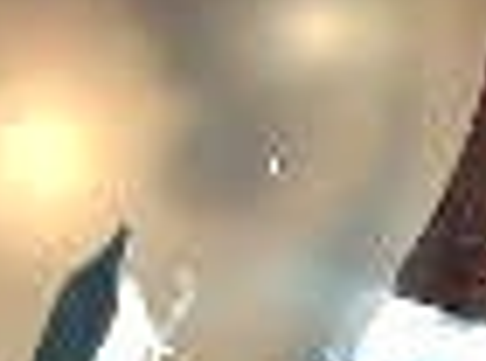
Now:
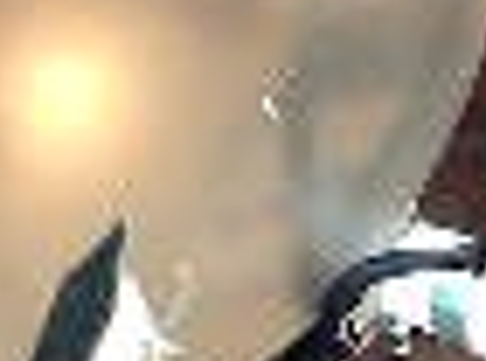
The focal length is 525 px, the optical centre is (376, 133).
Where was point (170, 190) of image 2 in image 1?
[165, 224]
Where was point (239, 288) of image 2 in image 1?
[223, 335]
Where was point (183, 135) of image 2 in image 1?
[191, 181]
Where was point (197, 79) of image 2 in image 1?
[209, 132]
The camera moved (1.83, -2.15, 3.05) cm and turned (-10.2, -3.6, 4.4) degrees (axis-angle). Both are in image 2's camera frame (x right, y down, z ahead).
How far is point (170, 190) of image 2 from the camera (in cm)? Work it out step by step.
Match in image 1: (165, 224)
Lens distortion: too large to triangulate
Depth ≈ 31.1 cm
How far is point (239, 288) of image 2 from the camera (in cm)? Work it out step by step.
Match in image 1: (223, 335)
Lens distortion: too large to triangulate
Depth ≈ 35.4 cm
